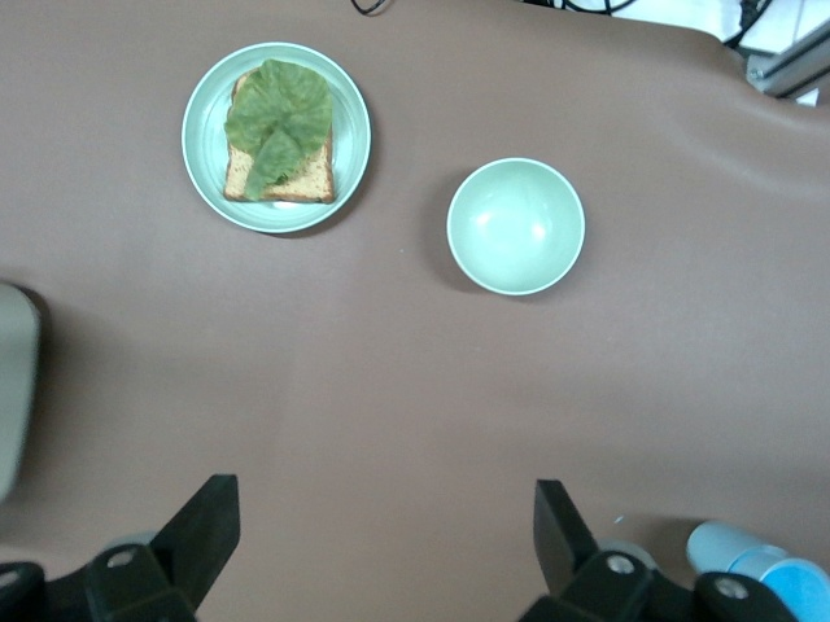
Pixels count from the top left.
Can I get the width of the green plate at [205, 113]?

Roughly 198 millimeters.

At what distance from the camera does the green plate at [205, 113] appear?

The depth is 532 millimeters.

